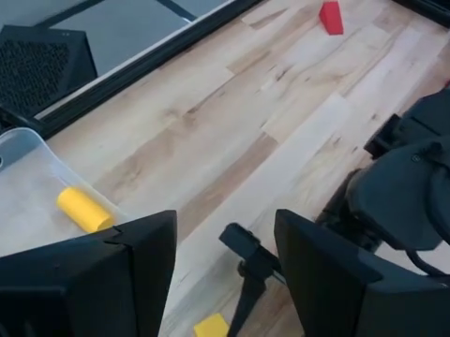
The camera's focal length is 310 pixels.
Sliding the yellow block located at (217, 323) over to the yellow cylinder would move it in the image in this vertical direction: up.
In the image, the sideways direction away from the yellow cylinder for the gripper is right.
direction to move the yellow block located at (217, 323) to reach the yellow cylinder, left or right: left
